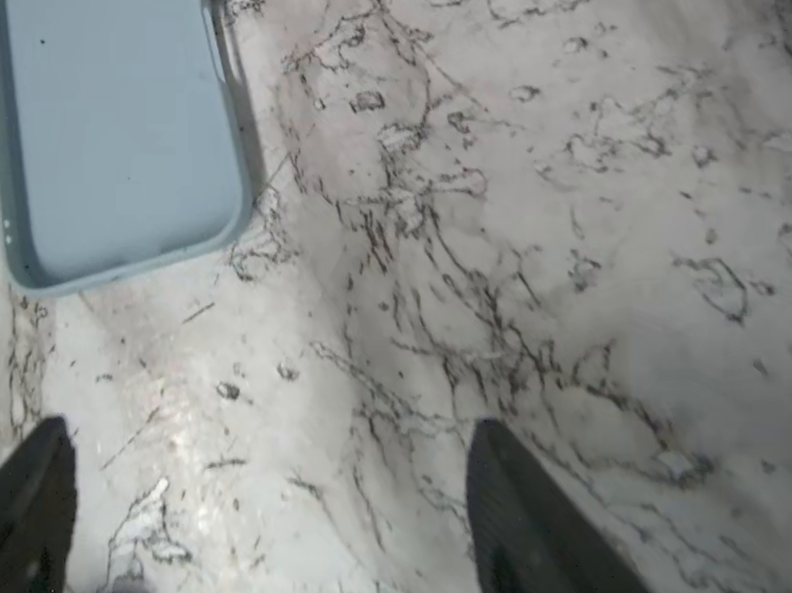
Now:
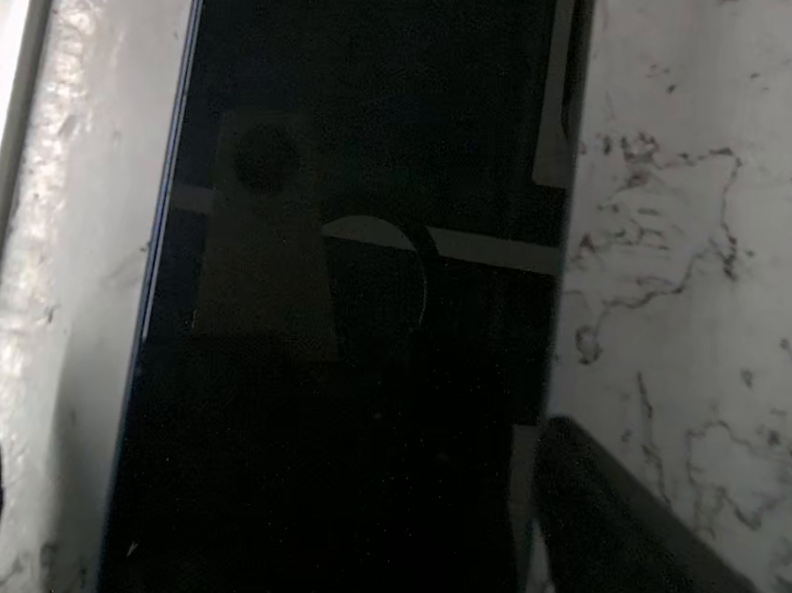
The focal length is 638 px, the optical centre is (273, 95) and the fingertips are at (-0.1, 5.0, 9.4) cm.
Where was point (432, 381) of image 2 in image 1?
out of view
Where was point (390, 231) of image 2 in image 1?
out of view
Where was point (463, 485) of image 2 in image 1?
out of view
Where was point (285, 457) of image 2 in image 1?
out of view
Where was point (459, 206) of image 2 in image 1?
out of view
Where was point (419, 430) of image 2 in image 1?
out of view
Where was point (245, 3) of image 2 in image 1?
out of view
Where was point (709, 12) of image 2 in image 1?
[249, 581]
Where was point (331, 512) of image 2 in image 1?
out of view
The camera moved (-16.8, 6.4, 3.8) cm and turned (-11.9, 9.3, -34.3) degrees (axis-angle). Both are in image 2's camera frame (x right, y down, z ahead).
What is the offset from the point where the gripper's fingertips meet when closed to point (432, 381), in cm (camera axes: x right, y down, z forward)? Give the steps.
In image 1: out of view, so can't triangulate
Depth by eye ≈ 10.5 cm
Right of the camera ≈ 2.6 cm
Down from the camera ≈ 4.4 cm
Offset = (right, down, depth) - fingertips = (2.6, 4.4, 10.5) - (-0.1, 5.0, 9.4) = (2.7, -0.6, 1.1) cm
Would closing now pinch that exact spot? maybe
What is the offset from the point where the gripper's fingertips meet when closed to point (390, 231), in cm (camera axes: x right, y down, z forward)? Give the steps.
In image 1: out of view, so can't triangulate
Depth by eye ≈ 10.7 cm
Right of the camera ≈ 2.0 cm
Down from the camera ≈ 2.1 cm
Offset = (right, down, depth) - fingertips = (2.0, 2.1, 10.7) - (-0.1, 5.0, 9.4) = (2.1, -2.9, 1.3) cm
Would closing now pinch that exact spot? no
